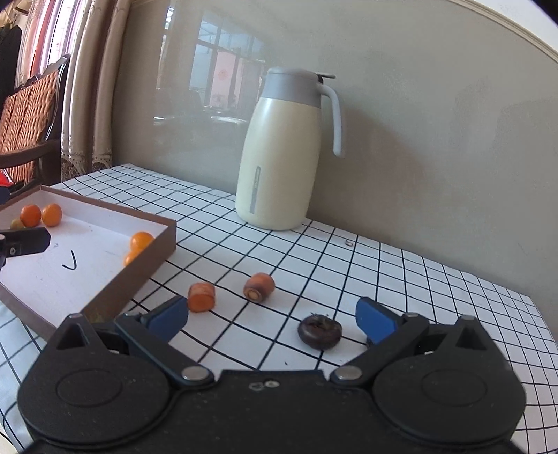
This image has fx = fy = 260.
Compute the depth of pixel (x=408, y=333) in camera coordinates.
It's about 7.3 centimetres away.
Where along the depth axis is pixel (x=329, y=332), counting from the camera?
Roughly 22.9 centimetres from the viewpoint.
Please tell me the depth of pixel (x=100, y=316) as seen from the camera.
Close to 19.0 centimetres.
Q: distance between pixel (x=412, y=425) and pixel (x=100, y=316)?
About 24.2 centimetres.
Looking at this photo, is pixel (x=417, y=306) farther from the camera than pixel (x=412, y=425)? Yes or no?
yes
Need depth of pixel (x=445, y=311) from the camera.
It's roughly 31.1 centimetres from the lens.
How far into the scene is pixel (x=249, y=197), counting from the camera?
42.7 centimetres, roughly.
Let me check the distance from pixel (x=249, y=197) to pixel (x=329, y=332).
Close to 26.8 centimetres.
